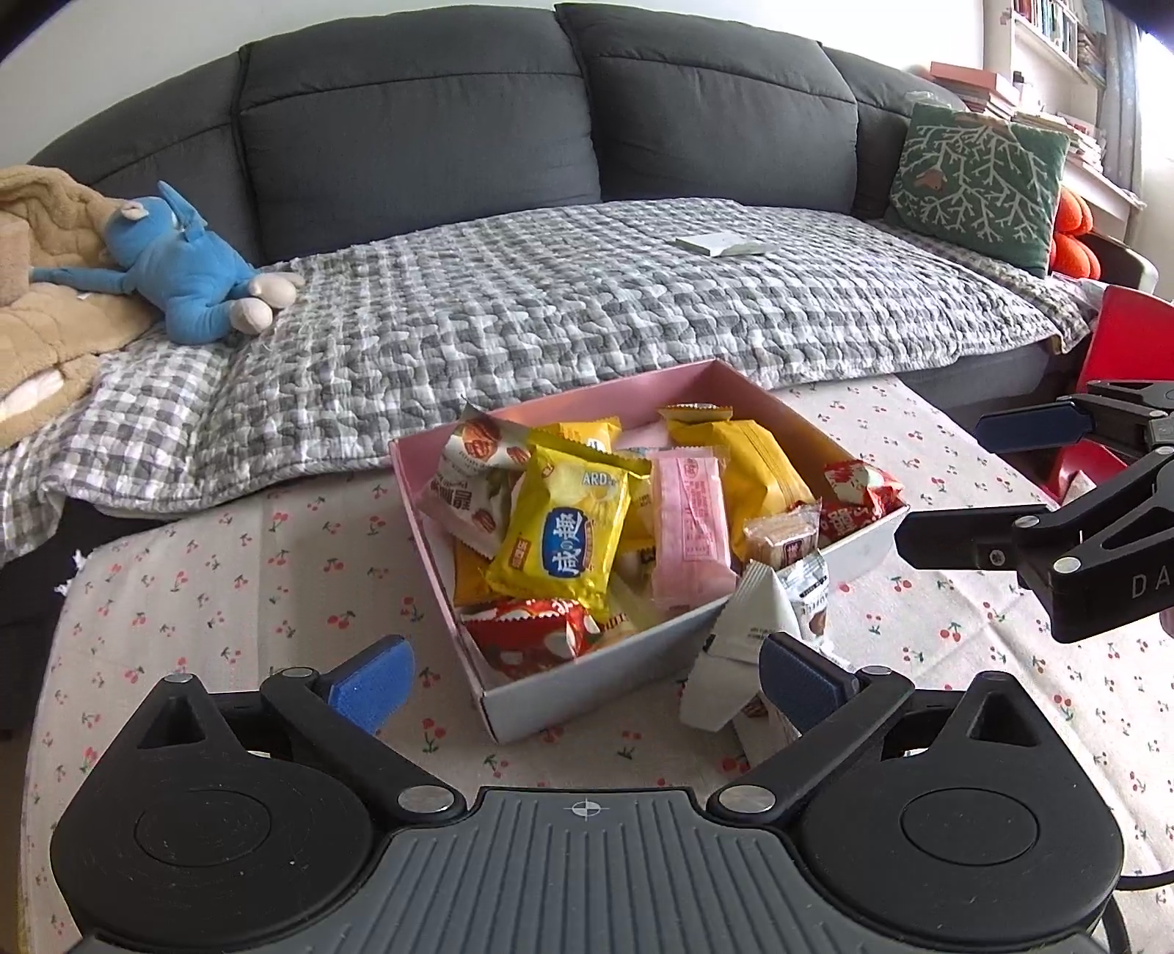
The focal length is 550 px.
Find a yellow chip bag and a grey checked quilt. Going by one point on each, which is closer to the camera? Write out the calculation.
Yellow chip bag: pixel (572, 501), depth ≈ 26.2 cm
Grey checked quilt: pixel (503, 310), depth ≈ 44.2 cm
Compare the depths: 26.2 < 44.2
Closer: yellow chip bag
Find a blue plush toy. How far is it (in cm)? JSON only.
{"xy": [181, 266], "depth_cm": 47.5}
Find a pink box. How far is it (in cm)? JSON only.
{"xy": [532, 704], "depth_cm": 21.5}
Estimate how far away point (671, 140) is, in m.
0.78
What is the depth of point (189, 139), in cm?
54.7
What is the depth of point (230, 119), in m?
0.57
